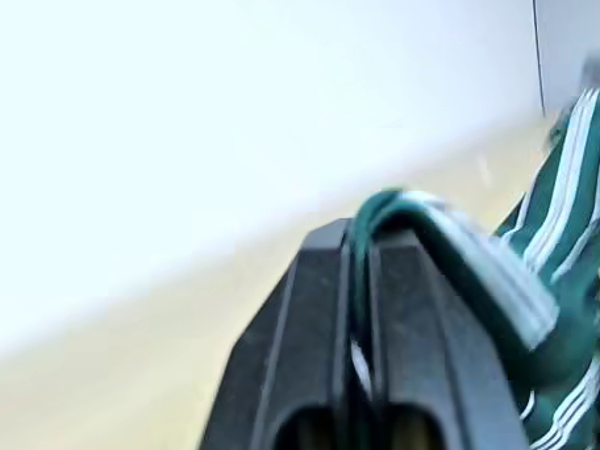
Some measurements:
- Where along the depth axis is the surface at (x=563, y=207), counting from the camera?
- 7 in
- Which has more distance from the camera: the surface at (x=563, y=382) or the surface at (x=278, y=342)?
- the surface at (x=563, y=382)
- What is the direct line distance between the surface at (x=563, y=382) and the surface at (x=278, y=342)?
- 5 in
